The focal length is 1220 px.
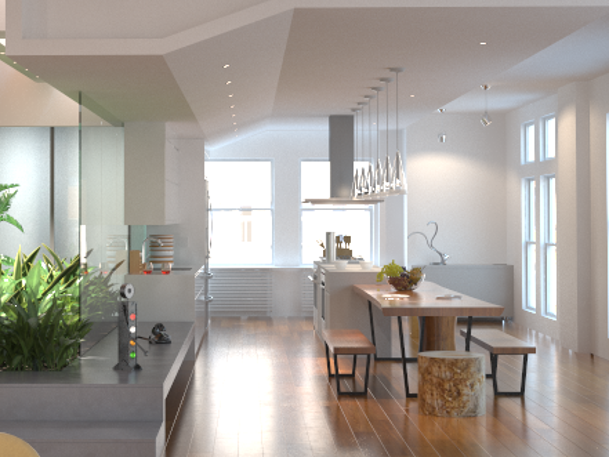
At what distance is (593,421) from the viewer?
829 centimetres

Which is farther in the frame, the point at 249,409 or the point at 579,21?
the point at 249,409

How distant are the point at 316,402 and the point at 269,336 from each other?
4968 mm

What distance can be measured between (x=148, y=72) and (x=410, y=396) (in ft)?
11.0

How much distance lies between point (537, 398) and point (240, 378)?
247cm

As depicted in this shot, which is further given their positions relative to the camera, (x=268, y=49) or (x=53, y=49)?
(x=268, y=49)

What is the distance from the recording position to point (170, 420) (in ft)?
26.9

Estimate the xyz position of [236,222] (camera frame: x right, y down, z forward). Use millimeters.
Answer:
(-934, -77, 16802)

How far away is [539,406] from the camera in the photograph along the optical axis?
8929 mm

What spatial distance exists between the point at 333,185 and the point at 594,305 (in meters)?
3.34

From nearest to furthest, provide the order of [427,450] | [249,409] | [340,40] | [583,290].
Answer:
[427,450]
[340,40]
[249,409]
[583,290]

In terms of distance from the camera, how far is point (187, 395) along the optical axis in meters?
9.34

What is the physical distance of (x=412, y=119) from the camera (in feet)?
48.6

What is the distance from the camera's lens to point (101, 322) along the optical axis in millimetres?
9874

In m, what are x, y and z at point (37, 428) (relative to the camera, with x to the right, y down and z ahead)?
(-1.53, 1.15, 6.97)

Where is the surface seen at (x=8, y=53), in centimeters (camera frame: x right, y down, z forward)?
(-165, -98, 671)

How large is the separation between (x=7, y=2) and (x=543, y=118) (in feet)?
29.3

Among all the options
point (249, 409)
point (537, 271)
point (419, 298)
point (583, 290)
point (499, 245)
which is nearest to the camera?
point (249, 409)

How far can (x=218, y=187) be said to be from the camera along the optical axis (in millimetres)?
16824

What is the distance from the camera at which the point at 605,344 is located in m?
11.9

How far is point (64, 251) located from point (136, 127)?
158 cm

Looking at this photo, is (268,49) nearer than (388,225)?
Yes

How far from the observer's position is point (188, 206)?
14075 millimetres
